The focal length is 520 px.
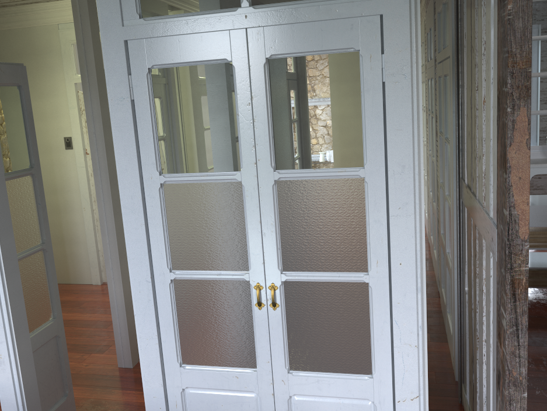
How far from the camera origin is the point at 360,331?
2167 mm

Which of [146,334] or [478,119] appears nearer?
[478,119]

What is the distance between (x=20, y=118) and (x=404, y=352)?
2276 mm

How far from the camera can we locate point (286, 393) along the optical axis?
2.29m

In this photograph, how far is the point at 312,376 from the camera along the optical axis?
2.25 metres

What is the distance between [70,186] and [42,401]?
306 cm

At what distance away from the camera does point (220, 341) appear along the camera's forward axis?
2331 mm

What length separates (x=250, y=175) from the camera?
2.11 metres

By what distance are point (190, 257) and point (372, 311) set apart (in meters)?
0.81

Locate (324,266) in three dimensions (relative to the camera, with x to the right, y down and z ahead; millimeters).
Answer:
(212, 249, 2139)

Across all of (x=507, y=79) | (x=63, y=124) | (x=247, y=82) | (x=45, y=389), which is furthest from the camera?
(x=63, y=124)

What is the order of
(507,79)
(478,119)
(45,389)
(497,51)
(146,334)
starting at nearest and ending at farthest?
(507,79), (497,51), (478,119), (146,334), (45,389)

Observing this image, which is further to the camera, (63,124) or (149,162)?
(63,124)

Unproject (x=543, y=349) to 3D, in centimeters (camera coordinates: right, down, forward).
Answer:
(193, 103, 373)

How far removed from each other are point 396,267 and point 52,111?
4583mm

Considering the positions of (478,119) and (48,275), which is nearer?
(478,119)

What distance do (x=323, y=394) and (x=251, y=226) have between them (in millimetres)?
791

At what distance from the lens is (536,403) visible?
3130mm

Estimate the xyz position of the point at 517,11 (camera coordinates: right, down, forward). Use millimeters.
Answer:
(730, -578, 1516)

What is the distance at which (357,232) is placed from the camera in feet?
6.81

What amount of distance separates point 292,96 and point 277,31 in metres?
0.25

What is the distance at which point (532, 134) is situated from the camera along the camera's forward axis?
4.55 meters

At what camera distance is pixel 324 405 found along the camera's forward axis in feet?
7.46
